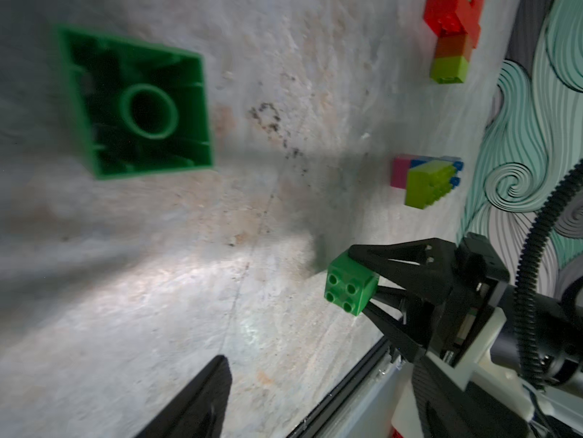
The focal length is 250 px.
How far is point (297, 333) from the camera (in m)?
0.221
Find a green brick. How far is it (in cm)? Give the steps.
Position in the image: (351, 280)
Opposite edges: (327, 269), (369, 299)
Size in pixels = sqrt((369 - 327)^2 + (299 - 269)^2) = 52 px
Physical size ≈ 4.2 cm
Depth = focal length * physical size / size in pixels = 250 * 4.2 / 52 = 20.2 cm
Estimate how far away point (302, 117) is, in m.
0.163
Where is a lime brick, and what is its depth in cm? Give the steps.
Position in the image: (448, 70)
Opposite edges: (431, 70), (468, 69)
Size in pixels = sqrt((468 - 431)^2 + (70 - 69)^2) = 37 px
Physical size ≈ 4.0 cm
Depth = focal length * physical size / size in pixels = 250 * 4.0 / 37 = 27.0 cm
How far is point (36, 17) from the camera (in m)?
0.075
